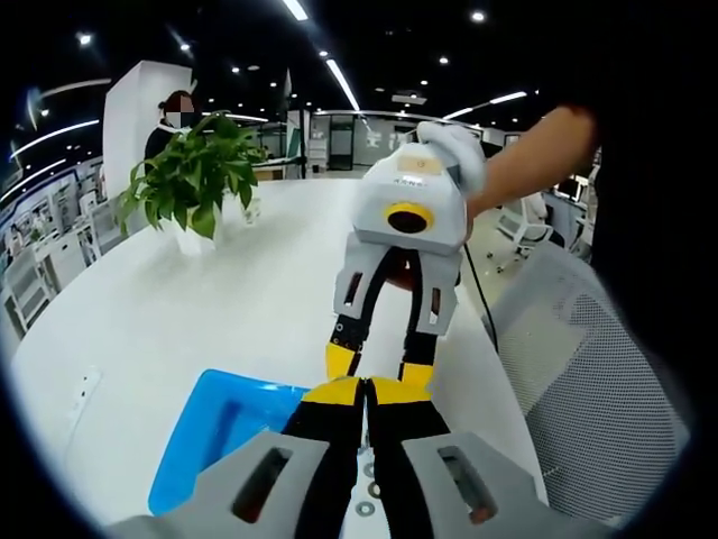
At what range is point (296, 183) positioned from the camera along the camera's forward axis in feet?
4.580

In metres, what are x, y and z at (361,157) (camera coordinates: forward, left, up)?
(5.555, 0.060, 2.878)

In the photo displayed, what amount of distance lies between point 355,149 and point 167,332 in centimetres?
610.2

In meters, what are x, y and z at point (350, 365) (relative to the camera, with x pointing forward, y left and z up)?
(0.158, 0.010, -0.066)

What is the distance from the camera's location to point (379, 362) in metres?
0.273

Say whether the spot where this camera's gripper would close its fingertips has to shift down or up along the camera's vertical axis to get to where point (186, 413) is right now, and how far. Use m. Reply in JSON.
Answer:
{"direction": "down", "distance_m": 0.064}

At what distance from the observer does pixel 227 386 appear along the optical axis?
0.183m

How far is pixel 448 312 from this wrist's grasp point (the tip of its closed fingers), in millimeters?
77

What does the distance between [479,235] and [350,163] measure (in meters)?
3.924

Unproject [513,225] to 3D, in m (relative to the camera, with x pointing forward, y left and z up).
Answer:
(1.834, -1.359, 0.420)

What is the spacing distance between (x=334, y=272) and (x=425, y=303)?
0.311 meters

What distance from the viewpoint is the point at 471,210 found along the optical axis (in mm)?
216

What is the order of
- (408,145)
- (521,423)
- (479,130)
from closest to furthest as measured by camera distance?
(408,145) → (521,423) → (479,130)

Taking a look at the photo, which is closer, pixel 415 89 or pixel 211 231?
pixel 211 231

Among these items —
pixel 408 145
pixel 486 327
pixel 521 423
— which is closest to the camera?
pixel 408 145

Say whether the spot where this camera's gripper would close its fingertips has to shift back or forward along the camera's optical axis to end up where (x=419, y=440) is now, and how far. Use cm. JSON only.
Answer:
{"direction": "back", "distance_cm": 6.1}

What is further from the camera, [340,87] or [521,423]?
[340,87]

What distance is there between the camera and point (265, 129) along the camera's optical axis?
4691mm

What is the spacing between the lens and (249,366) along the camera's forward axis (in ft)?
0.817

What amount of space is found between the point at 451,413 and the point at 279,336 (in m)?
0.236

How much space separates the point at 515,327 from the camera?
295 mm

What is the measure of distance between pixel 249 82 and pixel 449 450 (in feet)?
17.107

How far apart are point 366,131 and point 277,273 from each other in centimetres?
598.7

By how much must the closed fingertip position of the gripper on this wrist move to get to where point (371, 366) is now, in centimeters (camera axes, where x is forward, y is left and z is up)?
(15.1, -0.6, -5.5)

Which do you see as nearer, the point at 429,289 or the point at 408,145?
the point at 408,145

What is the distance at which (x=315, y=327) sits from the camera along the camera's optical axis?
1.053ft

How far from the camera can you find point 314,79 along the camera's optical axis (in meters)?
3.506
